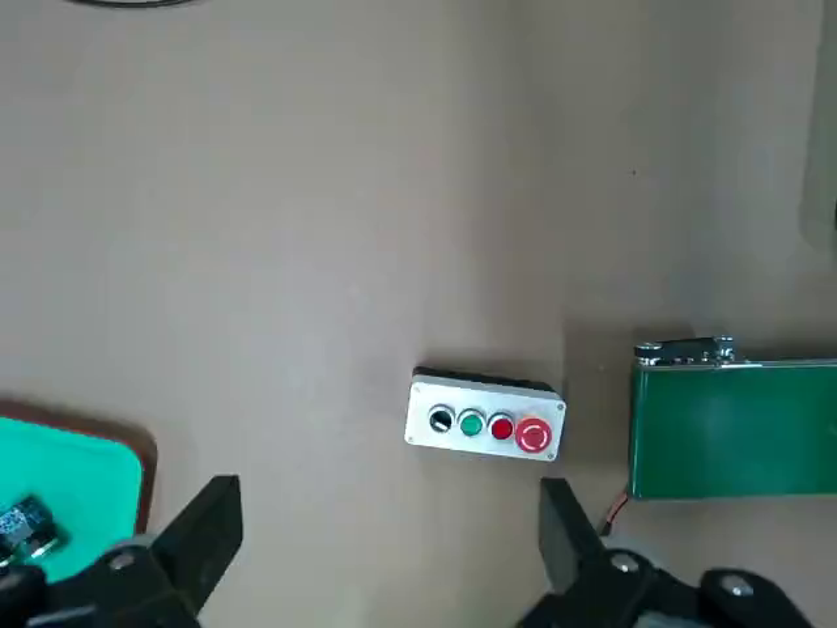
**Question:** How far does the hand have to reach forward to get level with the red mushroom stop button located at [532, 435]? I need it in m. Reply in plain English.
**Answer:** Measured along the approach axis, the fingertips are short of the red mushroom stop button located at [532, 435] by 0.372 meters.

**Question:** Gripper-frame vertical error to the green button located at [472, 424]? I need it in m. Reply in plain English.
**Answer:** In the gripper frame, the vertical correction needed to align with the green button located at [472, 424] is 0.109 meters down.

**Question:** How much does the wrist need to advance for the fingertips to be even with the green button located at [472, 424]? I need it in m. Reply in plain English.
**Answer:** The forward offset of the green button located at [472, 424] from the gripper's fingertips along the gripper's pointing direction is 0.380 meters.

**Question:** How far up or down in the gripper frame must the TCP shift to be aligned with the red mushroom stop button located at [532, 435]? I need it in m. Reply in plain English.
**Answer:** The up/down offset of the red mushroom stop button located at [532, 435] from the tool axis, in gripper coordinates, is 0.118 meters down.

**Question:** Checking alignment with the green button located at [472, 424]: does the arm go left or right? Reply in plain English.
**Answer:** In this image, the green button located at [472, 424] sits on the gripper's right.

